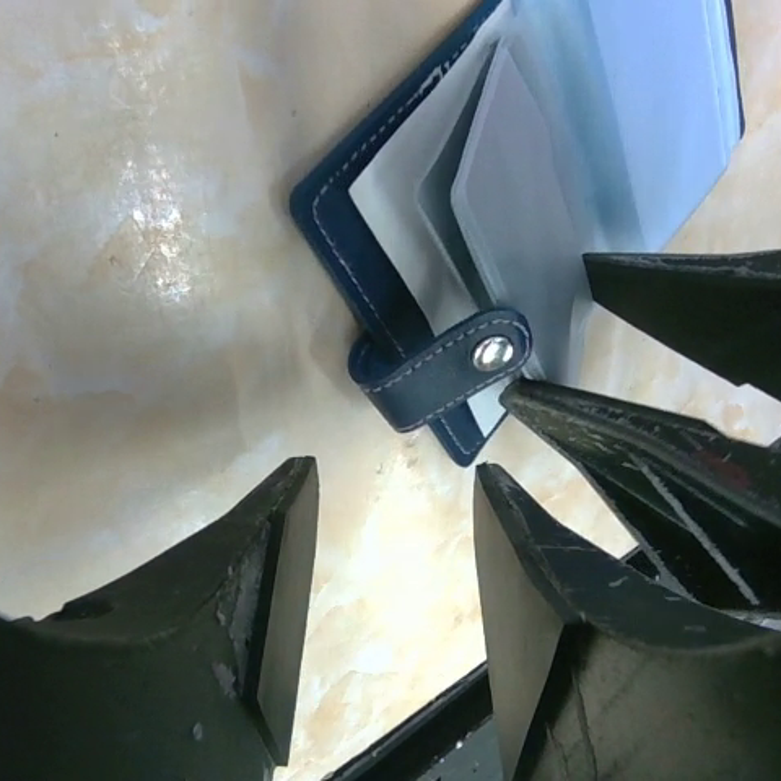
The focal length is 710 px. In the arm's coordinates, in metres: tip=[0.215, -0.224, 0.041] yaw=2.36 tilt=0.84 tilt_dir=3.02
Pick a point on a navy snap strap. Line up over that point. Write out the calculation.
Navy snap strap: at (415, 386)
Going straight down, the gripper lands at: (310, 435)
Gap right in the picture ≈ 0.014 m
Gap up in the picture ≈ 0.016 m
Picture right, in the arm's axes = (cos(yaw), sin(yaw)) = (cos(2.36), sin(2.36)) = (-0.710, 0.704)
Picture up, in the arm's axes = (-sin(yaw), cos(yaw)) = (-0.704, -0.710)
Move = gap right × picture right + gap up × picture up = 0.014 × (-0.710, 0.704) + 0.016 × (-0.704, -0.710) = (-0.021, -0.002) m
Target = tip + move = (0.215, -0.224) + (-0.021, -0.002) = (0.194, -0.226) m
Length of the move = √((-0.021)² + (-0.002)²) = 0.021 m
Lined up to begin with (within 0.02 m)? 0.021 ≥ 0.02, so no
